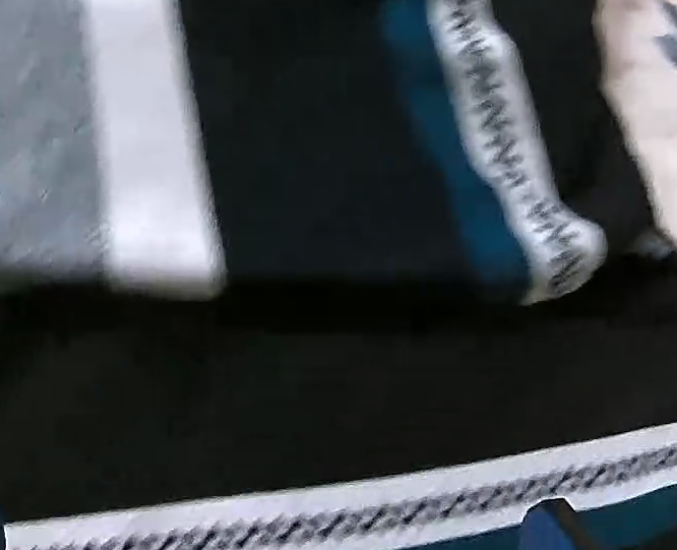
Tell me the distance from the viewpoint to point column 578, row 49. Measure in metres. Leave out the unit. 0.25
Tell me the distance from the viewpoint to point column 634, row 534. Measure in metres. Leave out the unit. 0.22
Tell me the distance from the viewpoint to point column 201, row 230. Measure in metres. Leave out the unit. 0.20
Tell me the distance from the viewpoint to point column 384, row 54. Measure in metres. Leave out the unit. 0.23
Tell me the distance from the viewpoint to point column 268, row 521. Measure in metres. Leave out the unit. 0.19
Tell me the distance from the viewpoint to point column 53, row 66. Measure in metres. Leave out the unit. 0.20
